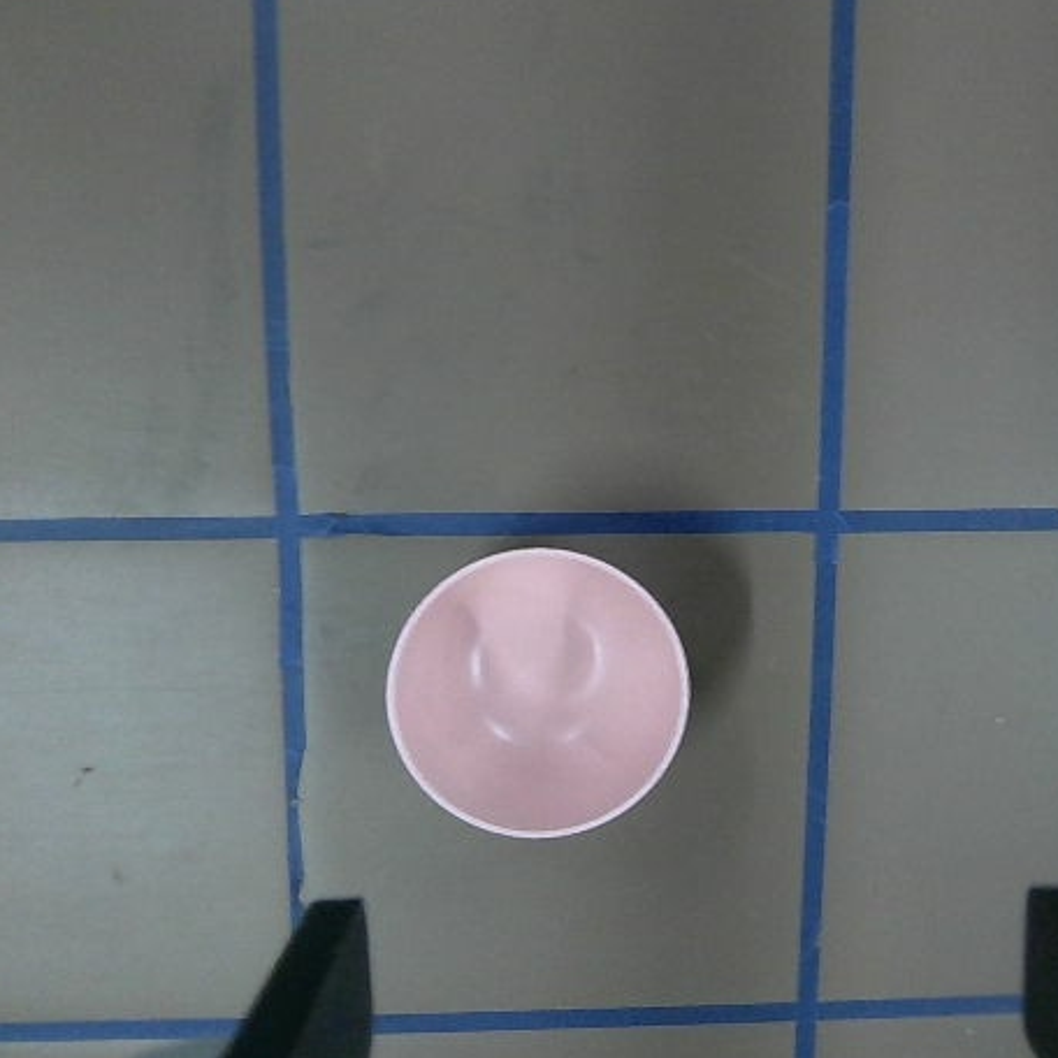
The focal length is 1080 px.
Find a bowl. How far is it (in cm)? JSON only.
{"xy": [537, 667], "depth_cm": 47.8}
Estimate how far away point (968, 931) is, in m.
0.51
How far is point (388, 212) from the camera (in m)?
0.45
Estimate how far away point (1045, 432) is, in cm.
47.2
